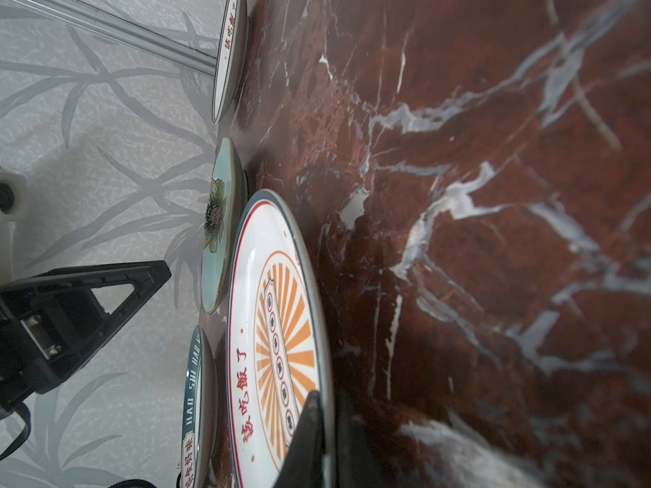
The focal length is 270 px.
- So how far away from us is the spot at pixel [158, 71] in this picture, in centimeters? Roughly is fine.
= 62
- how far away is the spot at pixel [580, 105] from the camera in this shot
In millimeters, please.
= 56
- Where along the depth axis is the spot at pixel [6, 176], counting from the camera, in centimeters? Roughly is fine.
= 19
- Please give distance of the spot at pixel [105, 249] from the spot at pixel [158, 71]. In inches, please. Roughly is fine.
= 15
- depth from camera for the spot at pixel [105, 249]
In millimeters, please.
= 580
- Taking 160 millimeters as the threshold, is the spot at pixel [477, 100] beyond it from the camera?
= No.
